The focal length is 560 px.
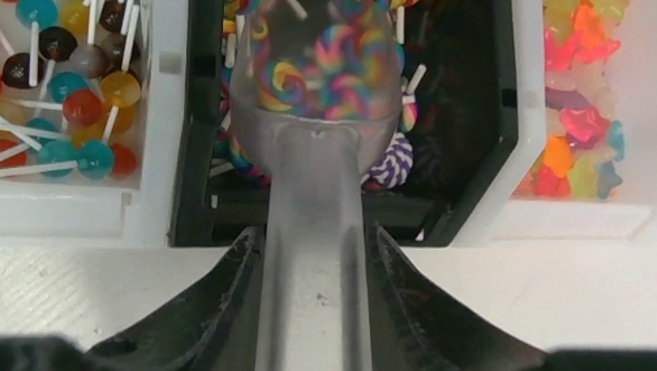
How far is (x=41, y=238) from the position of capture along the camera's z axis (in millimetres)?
197

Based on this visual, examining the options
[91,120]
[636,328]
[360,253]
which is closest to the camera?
[360,253]

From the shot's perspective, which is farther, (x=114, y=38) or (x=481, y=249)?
(x=481, y=249)

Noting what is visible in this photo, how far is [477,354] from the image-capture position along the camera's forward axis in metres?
0.072

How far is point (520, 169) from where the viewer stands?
216 millimetres

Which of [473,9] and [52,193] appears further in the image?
[473,9]

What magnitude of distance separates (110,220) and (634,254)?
0.286 meters

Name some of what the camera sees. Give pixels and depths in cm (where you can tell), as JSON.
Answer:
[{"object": "black bin", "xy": [484, 168], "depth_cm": 21.5}, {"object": "clear scoop", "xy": [321, 77]}]

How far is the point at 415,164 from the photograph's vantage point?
24.5 cm

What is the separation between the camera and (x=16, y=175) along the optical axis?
0.633ft

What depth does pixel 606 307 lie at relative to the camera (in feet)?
1.040

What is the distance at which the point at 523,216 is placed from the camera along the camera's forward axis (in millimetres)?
256

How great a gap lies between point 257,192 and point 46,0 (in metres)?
0.111

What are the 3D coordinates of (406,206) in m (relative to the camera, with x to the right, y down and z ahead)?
(0.031, 0.008, 0.227)

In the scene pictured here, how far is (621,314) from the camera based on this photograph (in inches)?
12.61

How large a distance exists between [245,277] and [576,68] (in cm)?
24.0

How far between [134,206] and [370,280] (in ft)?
0.383

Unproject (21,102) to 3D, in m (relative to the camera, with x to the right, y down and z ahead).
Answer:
(-0.117, -0.032, 0.210)
